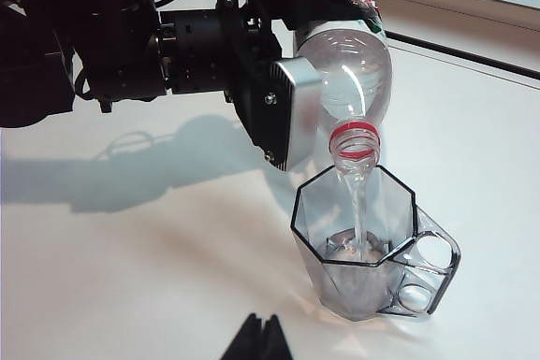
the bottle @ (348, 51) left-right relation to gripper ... right
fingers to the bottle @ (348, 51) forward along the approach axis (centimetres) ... 21
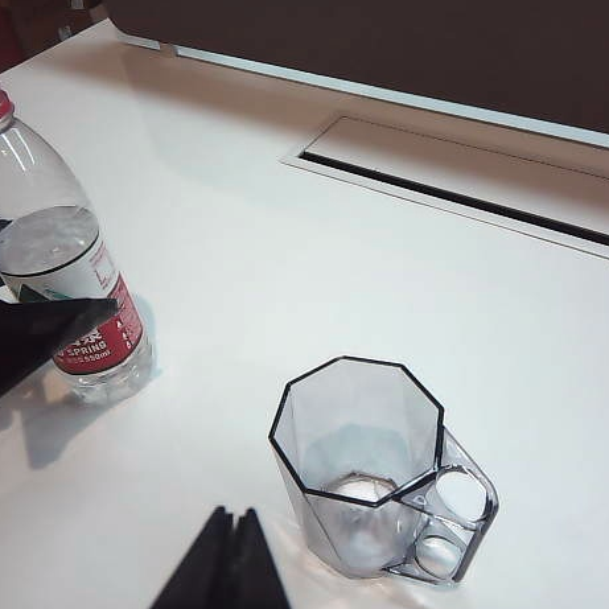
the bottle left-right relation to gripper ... left
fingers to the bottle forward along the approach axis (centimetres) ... 24
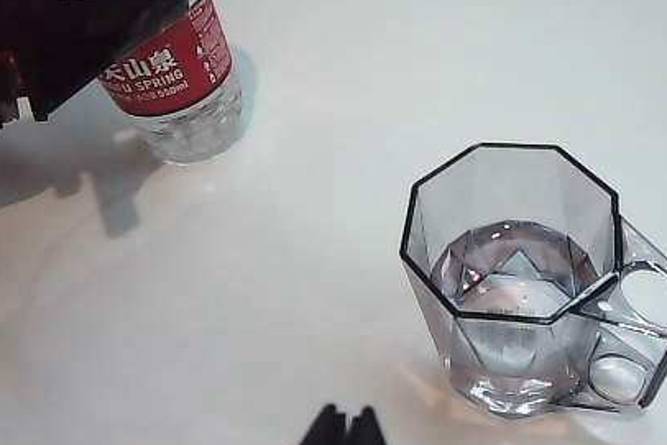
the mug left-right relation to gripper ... right
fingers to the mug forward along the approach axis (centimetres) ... 20
